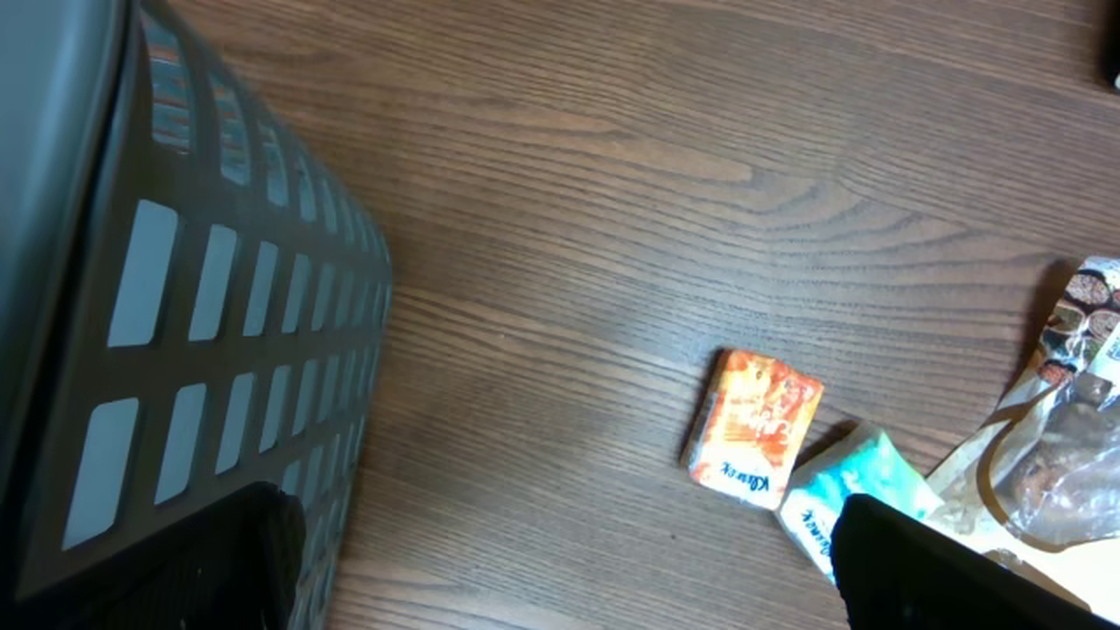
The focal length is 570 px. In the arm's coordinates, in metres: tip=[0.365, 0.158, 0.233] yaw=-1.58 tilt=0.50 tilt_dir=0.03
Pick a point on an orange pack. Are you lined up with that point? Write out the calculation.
Orange pack: pixel (763, 399)
Spot straight below the gripper: (566, 390)
Error right in the image ≈ 0.107 m
Error up in the image ≈ -0.001 m
Image right, in the arm's axes = (cos(yaw), sin(yaw)) = (cos(-1.58), sin(-1.58)) = (-0.009, -1.000)
Image up, in the arm's axes = (-sin(yaw), cos(yaw)) = (1.000, -0.009)
Move = error right × image right + error up × image up = 0.107 × (-0.009, -1.000) + (-0.001) × (1.000, -0.009) = (-0.002, -0.107) m
Goal = tip + move = (0.365, 0.158) + (-0.002, -0.107) = (0.363, 0.051) m
Length of the move = √((-0.002)² + (-0.107)²) = 0.107 m
Lined up (within 0.02 m)? 0.107 ≥ 0.02, so no
